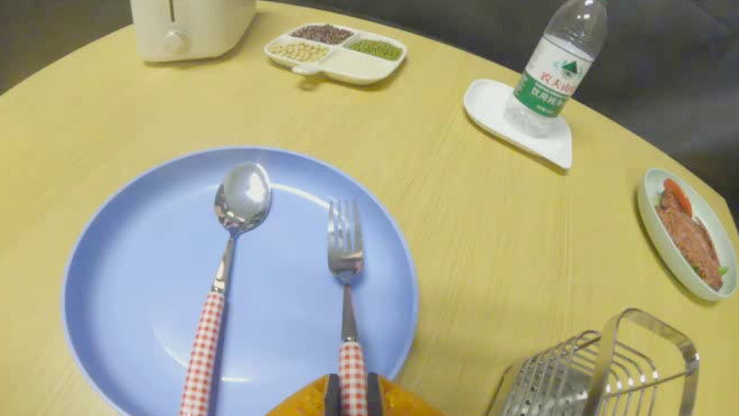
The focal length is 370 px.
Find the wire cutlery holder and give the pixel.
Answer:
(602, 401)

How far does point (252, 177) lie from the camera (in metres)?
0.256

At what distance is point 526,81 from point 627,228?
210 mm

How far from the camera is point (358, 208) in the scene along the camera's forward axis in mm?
245

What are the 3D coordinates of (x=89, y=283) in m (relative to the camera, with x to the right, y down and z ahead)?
(-0.174, 0.049, 0.175)

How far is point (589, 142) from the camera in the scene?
0.418m

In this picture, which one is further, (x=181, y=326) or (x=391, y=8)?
(x=391, y=8)

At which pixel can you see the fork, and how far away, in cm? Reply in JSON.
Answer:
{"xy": [346, 289], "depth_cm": 21.0}

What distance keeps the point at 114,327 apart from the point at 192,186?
4.99 inches

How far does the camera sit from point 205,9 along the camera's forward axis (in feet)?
1.066

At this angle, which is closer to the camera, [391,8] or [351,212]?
[351,212]

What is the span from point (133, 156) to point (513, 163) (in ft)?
1.178

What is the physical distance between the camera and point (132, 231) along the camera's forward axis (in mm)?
213

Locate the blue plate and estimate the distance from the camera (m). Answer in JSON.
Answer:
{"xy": [139, 289], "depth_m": 0.191}

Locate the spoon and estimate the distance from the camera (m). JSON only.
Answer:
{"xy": [222, 289], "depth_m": 0.199}

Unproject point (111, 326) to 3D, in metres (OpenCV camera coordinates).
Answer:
(-0.154, 0.077, 0.168)

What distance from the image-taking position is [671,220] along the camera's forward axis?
30.2cm

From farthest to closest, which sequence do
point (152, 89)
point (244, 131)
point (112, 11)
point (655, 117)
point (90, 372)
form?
point (112, 11) → point (655, 117) → point (152, 89) → point (244, 131) → point (90, 372)

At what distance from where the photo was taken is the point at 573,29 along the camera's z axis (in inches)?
11.27

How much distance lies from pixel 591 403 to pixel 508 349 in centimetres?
11.4

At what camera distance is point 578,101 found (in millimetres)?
553

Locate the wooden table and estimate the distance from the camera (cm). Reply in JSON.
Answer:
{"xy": [506, 233], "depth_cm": 28.3}
